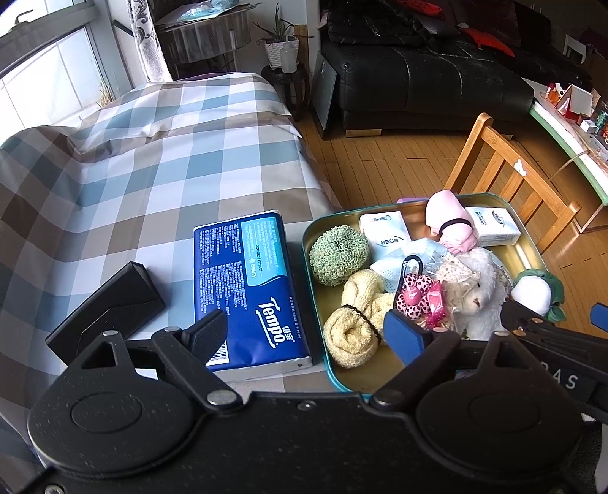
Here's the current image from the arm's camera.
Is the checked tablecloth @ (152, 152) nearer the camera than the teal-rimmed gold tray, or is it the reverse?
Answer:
The teal-rimmed gold tray
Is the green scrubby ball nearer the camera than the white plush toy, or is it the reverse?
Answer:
The white plush toy
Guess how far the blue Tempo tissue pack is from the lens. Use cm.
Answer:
24.6 centimetres
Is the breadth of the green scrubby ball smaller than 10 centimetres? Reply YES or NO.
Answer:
YES
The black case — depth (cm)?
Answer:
25.2 centimetres
